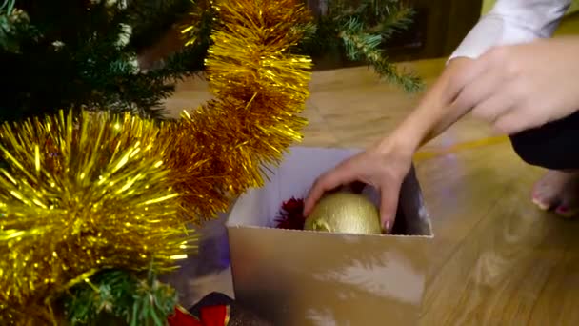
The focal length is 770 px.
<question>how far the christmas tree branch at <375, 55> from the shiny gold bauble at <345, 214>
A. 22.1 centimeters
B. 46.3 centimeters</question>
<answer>A.</answer>
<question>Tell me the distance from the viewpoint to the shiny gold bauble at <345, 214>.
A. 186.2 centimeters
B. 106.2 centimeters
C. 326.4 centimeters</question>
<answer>B.</answer>
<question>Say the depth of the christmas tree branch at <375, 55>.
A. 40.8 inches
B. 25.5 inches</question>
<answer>A.</answer>
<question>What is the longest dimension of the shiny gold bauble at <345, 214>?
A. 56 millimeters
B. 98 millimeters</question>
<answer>B.</answer>
